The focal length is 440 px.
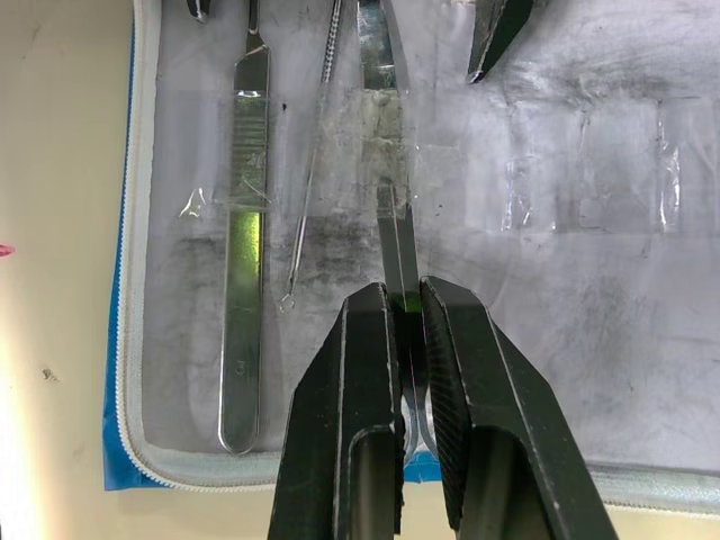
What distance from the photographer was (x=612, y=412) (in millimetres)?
123

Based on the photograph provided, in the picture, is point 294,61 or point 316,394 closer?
point 316,394

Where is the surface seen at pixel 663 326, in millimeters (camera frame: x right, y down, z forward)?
(86, 17, 123)

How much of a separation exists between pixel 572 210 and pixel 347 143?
0.064 metres

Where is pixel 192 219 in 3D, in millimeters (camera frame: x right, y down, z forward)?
(-43, -12, 113)

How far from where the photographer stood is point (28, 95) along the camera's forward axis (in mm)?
114

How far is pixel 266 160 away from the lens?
11.4 centimetres

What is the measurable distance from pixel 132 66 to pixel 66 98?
19 mm

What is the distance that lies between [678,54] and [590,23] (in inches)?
1.06

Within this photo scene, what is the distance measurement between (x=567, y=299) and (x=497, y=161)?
4.3cm

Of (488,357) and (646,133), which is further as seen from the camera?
(646,133)

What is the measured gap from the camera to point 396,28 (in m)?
0.117

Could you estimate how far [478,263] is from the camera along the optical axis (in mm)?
119

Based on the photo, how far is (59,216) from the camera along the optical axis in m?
0.114

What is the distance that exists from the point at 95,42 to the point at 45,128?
1.04 inches

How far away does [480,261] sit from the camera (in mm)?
119

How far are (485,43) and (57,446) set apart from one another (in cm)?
15.5

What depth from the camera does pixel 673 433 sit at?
0.124 meters

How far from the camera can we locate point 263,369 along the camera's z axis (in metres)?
0.115

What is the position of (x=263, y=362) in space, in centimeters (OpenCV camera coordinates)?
(-2.5, 2.5, 11.5)

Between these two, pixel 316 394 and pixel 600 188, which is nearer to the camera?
pixel 316 394
